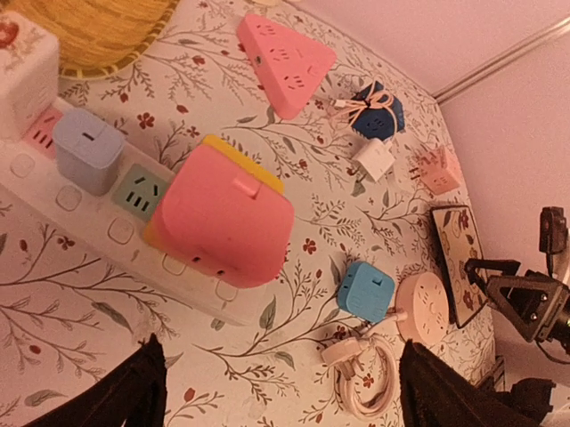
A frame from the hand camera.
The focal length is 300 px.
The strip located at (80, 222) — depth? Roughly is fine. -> 16 centimetres from the camera.
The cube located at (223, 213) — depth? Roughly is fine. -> 13 centimetres from the camera.
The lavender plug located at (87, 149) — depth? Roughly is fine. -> 14 centimetres from the camera.
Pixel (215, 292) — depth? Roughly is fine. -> 20 centimetres from the camera.
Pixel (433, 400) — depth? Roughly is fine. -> 7 centimetres from the camera.
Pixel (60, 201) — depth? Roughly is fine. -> 16 centimetres from the camera.
